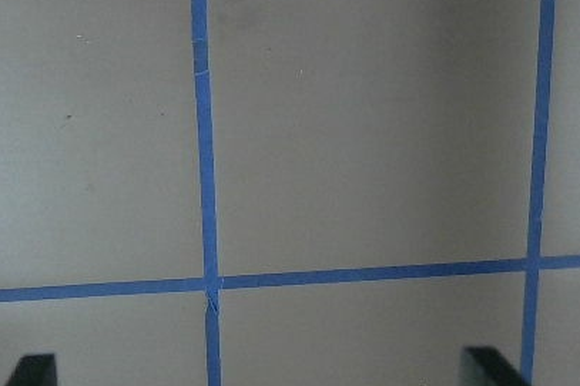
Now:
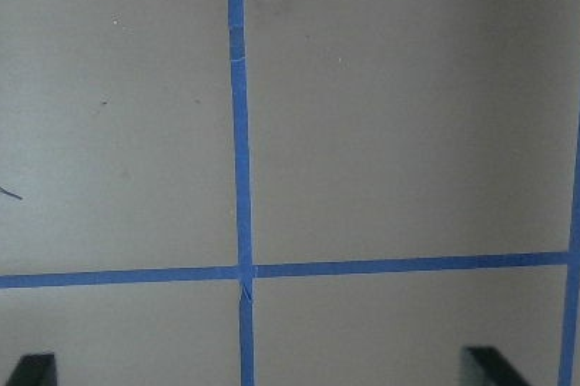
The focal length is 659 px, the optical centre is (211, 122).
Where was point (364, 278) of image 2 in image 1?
[328, 288]
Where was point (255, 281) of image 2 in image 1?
[221, 292]
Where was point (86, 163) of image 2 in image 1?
[50, 176]
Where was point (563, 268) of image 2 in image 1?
[521, 275]
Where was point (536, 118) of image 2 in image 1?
[493, 129]
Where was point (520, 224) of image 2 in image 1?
[480, 232]
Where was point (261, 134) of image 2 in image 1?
[226, 146]
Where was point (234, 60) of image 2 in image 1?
[198, 73]
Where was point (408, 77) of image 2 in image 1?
[369, 89]
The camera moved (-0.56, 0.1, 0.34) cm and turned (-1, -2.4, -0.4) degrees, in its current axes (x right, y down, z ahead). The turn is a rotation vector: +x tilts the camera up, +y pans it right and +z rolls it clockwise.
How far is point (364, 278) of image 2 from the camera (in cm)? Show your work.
In image 1: (328, 288)
Lens distortion: small
Corrected for the turn = (328, 288) rotated by (1, 2.4, 0.4) degrees = (355, 278)
Disparity in x = 355 - 364 = -9 px, too small to triangulate
Depth by eye ≈ 48.3 cm
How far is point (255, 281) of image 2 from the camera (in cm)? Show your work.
In image 1: (221, 292)
Lens distortion: small
Corrected for the turn = (221, 292) rotated by (1, 2.4, 0.4) degrees = (247, 280)
Disparity in x = 247 - 255 = -8 px, too small to triangulate
Depth by eye ≈ 48.5 cm
